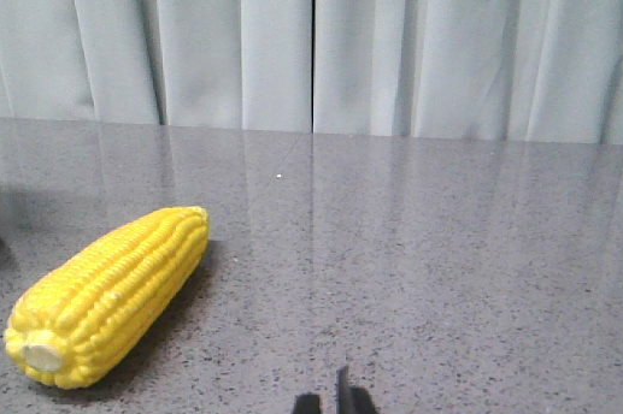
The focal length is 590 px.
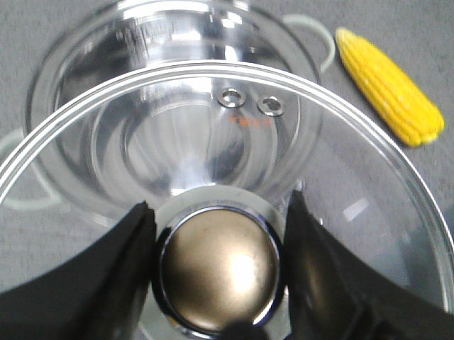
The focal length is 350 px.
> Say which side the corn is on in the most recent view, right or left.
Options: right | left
right
